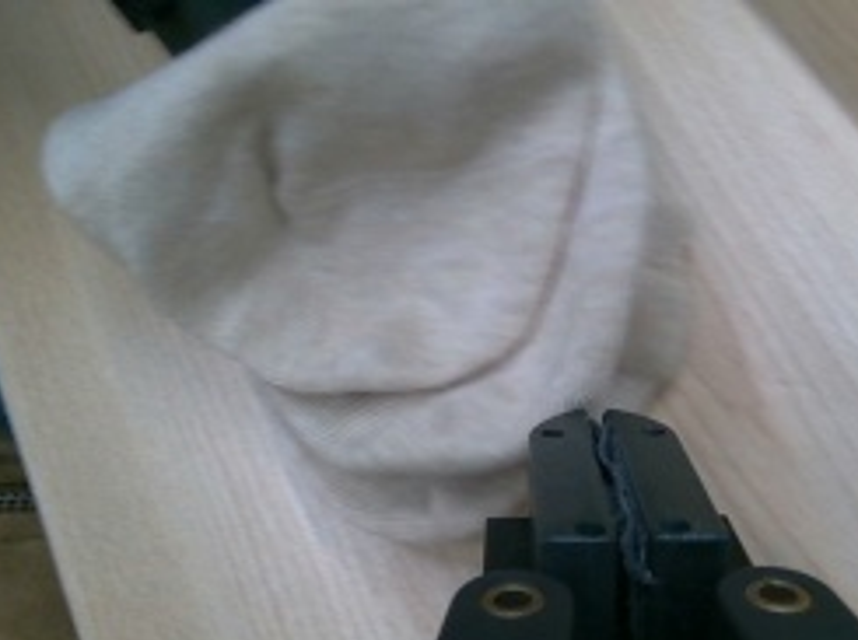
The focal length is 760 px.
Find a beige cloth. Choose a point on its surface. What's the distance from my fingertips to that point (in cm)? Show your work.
Where the fingertips would meet: at (591, 463), depth ≈ 11.2 cm
Beige cloth: at (365, 190), depth ≈ 10.3 cm
Forward = object depth − fingertip depth = 10.3 − 11.2 = -0.9 cm
Right of the fingertips ≈ -3.1 cm
Down from the fingertips ≈ -3.7 cm
Straight-line distance = √(forward² + right² + down²) = √((-0.9)² + (-3.1)² + (-3.7)²) = 4.9 cm
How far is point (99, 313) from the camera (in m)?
0.155
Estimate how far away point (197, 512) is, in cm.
13.9
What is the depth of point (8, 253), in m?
0.164
